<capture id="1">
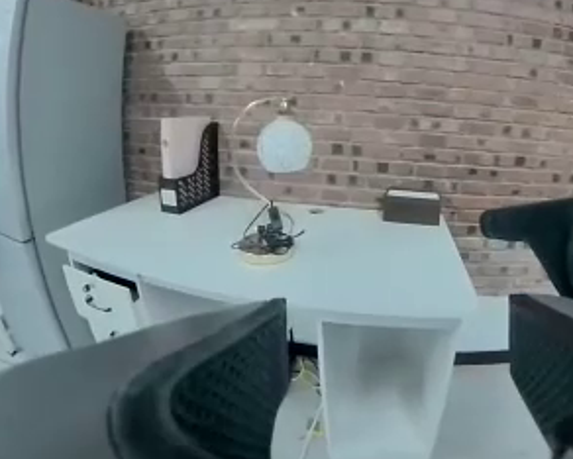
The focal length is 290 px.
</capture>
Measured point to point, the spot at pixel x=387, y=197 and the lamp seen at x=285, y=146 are 45.9 centimetres apart.
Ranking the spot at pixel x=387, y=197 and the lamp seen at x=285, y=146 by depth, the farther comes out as the spot at pixel x=387, y=197.
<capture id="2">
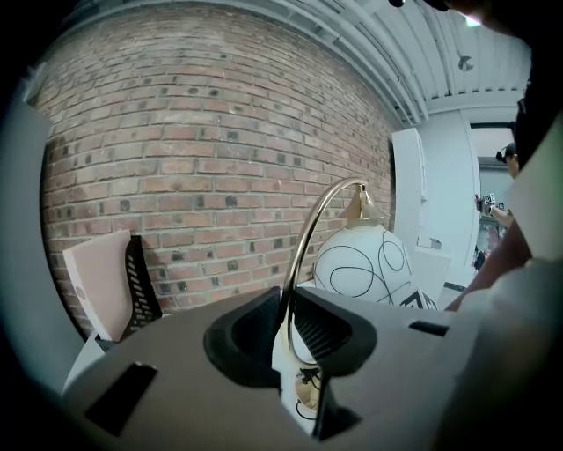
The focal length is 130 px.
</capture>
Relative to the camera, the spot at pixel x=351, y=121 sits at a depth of 70.0 centimetres.
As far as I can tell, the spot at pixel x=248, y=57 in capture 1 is 105.3 centimetres from the camera.
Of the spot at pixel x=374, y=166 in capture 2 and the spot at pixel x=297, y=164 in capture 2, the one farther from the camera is the spot at pixel x=374, y=166 in capture 2.
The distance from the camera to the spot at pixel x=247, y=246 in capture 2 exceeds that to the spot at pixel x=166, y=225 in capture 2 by 14.2 centimetres.
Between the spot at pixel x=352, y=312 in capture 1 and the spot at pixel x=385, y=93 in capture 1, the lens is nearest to the spot at pixel x=352, y=312 in capture 1.
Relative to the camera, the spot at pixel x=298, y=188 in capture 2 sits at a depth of 56.1 centimetres.
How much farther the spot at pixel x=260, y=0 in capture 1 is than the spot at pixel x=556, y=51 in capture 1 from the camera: 33.1 centimetres.
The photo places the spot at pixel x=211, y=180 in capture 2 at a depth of 39.4 centimetres.
